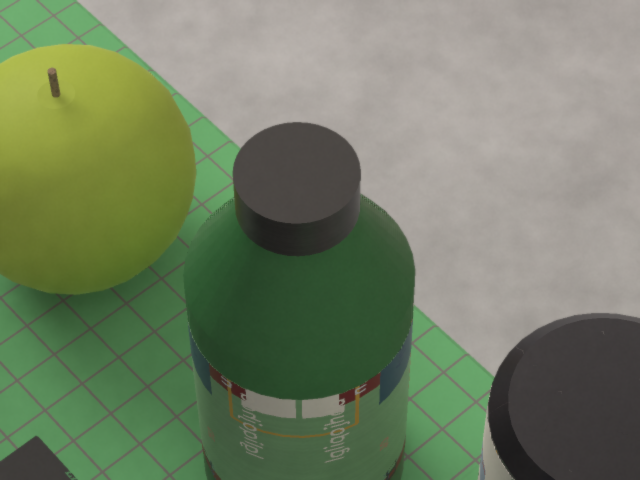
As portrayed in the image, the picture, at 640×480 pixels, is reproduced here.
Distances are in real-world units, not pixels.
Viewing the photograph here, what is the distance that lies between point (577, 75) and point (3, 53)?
87.0 cm

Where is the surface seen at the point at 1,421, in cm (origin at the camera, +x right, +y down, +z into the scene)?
(-9.4, 5.4, 55.4)

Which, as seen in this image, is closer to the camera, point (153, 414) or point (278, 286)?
point (278, 286)

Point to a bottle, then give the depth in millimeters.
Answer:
(300,317), 448 millimeters

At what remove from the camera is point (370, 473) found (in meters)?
0.51

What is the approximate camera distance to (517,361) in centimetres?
40.8

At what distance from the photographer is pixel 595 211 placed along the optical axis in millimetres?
1373

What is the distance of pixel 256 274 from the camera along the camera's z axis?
0.45 meters

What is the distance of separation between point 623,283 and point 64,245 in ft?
2.80

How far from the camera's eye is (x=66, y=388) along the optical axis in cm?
56.0

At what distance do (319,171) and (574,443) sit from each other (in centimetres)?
9.0

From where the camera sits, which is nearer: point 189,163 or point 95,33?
point 189,163

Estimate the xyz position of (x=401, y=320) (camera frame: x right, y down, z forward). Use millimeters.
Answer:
(20, 20, 462)

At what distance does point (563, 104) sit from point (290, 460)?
0.98 meters

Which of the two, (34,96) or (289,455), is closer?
(289,455)

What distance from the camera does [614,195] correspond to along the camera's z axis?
138.2cm

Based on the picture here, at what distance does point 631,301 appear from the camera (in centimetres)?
132.7

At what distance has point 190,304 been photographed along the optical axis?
1.522ft
